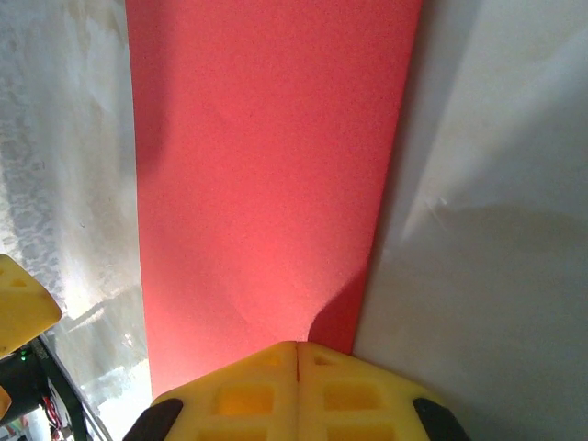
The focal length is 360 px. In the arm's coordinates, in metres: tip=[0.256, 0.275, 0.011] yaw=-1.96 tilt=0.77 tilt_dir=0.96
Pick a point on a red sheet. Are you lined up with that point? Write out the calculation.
Red sheet: at (268, 100)
Going straight down, the gripper lands at: (300, 358)
Error right in the picture ≈ -0.009 m
Error up in the picture ≈ 0.064 m
Picture right, in the arm's axes = (cos(yaw), sin(yaw)) = (cos(-1.96), sin(-1.96)) = (-0.379, -0.925)
Picture up, in the arm's axes = (-sin(yaw), cos(yaw)) = (0.925, -0.379)
Move = error right * picture right + error up * picture up = -0.009 * (-0.379, -0.925) + 0.064 * (0.925, -0.379) = (0.063, -0.016) m
Goal = tip + move = (0.256, 0.275) + (0.063, -0.016) = (0.319, 0.259) m
Length of the move = sqrt(0.063^2 + (-0.016)^2) = 0.065 m
Lined up (within 0.02 m)? 0.065 >= 0.02, so no
